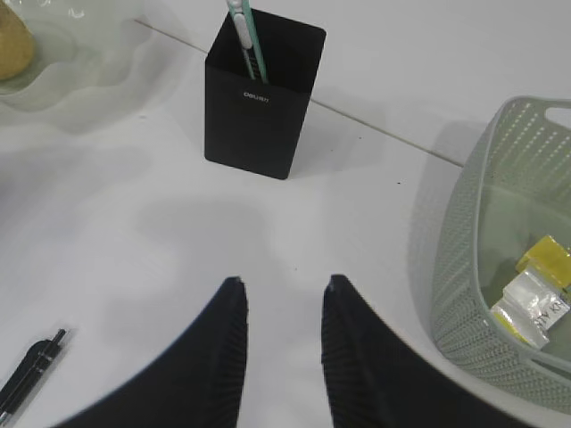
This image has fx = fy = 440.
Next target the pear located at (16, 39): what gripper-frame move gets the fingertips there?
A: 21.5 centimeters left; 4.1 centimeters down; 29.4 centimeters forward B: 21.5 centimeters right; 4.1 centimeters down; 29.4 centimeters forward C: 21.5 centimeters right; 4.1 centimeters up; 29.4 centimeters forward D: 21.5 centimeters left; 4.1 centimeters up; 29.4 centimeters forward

D: 21.5 centimeters left; 4.1 centimeters up; 29.4 centimeters forward

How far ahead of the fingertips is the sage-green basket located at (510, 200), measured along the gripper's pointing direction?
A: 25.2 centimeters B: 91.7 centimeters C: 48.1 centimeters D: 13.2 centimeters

A: 25.2 centimeters

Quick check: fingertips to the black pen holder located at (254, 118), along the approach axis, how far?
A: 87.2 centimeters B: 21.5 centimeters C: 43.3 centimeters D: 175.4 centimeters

B: 21.5 centimeters

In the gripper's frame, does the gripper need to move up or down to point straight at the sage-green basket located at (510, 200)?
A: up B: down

B: down

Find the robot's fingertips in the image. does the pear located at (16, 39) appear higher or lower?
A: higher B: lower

A: higher

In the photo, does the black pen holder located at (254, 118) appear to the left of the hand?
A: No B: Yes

B: Yes

